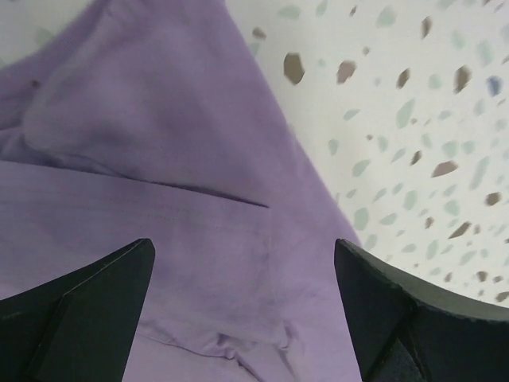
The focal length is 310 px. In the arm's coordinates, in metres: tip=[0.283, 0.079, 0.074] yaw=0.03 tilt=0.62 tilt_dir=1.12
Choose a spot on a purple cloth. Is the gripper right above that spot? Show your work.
Purple cloth: at (159, 198)
Where the gripper would land: (218, 206)
Gap right in the picture ≈ -0.036 m
Gap up in the picture ≈ 0.008 m
Picture right, in the arm's axes = (cos(yaw), sin(yaw)) = (cos(0.03), sin(0.03)) = (1.000, 0.030)
Picture up, in the arm's axes = (-sin(yaw), cos(yaw)) = (-0.030, 1.000)
Move = gap right · picture right + gap up · picture up = -0.036 · (1.000, 0.030) + 0.008 · (-0.030, 1.000) = (-0.036, 0.007) m
Target = tip + move = (0.283, 0.079) + (-0.036, 0.007) = (0.247, 0.086) m
Length of the move = √((-0.036)² + 0.007²) = 0.037 m
Lined up (within 0.02 m)? 0.037 ≥ 0.02, so no
